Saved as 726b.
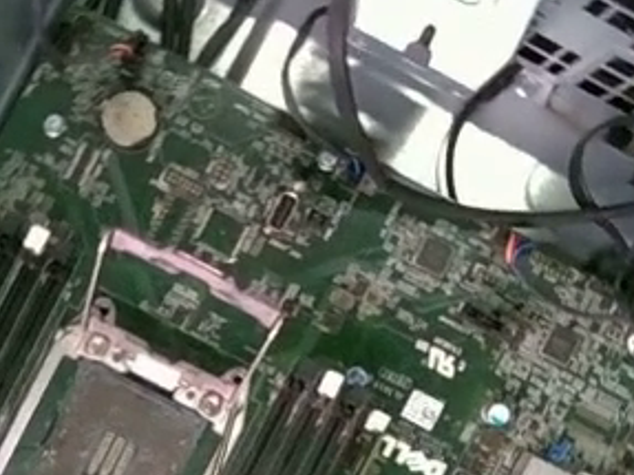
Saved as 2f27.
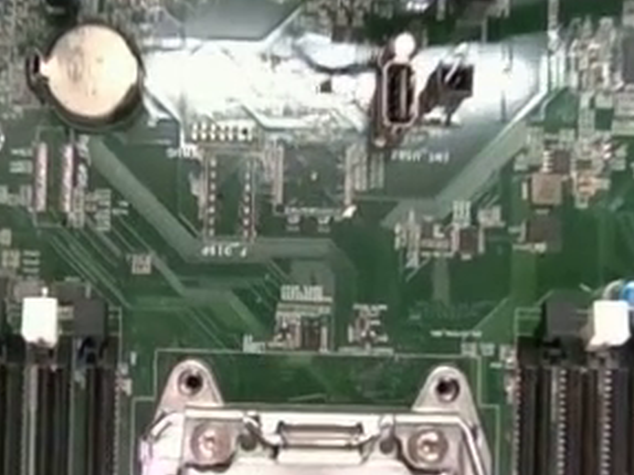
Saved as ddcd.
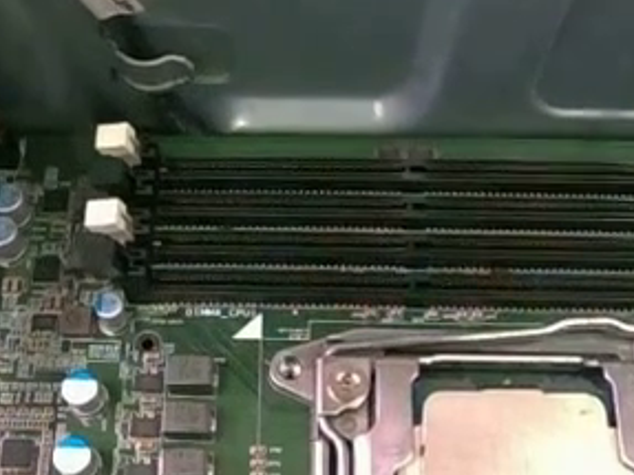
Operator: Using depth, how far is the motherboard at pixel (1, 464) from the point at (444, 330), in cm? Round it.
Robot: Approx. 10 cm
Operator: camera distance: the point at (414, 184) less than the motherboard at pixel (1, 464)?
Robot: No
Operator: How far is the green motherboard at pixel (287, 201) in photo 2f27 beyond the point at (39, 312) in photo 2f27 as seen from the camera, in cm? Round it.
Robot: Approx. 3 cm
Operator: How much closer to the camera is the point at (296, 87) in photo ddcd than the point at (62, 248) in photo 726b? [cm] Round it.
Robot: 9 cm
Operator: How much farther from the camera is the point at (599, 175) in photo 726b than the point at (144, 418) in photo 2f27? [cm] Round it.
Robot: 18 cm
